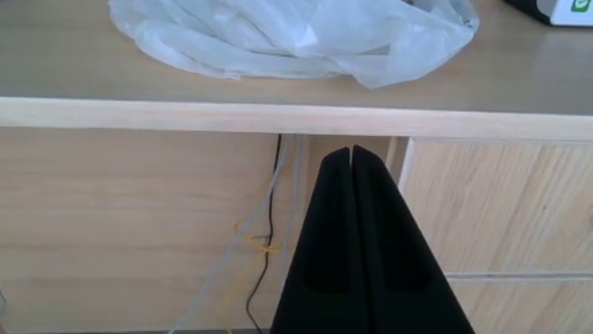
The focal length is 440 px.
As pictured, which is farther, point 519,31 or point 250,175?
point 250,175

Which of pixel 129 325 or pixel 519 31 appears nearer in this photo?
pixel 519 31

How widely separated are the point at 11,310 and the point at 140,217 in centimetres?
47.1

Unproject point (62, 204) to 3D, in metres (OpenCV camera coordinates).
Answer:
(-0.472, 0.076, 0.885)

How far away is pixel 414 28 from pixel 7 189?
0.90m

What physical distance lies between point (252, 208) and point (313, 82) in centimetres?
65.2

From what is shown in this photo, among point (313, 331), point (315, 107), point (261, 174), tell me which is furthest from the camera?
point (261, 174)

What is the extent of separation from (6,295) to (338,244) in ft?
4.00

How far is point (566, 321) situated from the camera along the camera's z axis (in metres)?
0.39

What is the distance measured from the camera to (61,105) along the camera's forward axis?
10.44 inches

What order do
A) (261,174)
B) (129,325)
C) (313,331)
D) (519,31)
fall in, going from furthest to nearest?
(129,325)
(261,174)
(519,31)
(313,331)

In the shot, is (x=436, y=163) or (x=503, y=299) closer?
(x=436, y=163)

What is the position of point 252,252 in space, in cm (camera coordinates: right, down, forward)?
(-10.7, 19.6, 98.7)

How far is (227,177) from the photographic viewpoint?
862 mm

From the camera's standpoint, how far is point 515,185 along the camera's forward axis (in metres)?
0.31

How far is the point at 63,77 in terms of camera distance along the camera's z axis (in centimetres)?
28.5

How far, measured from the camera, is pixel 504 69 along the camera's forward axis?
307mm

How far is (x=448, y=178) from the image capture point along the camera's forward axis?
30.6 centimetres

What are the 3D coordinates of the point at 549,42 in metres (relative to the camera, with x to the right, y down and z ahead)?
(0.205, -0.102, 0.350)

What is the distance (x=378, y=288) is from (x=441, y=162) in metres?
0.24

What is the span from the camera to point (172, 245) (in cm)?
96.6

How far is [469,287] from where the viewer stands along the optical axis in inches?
14.67
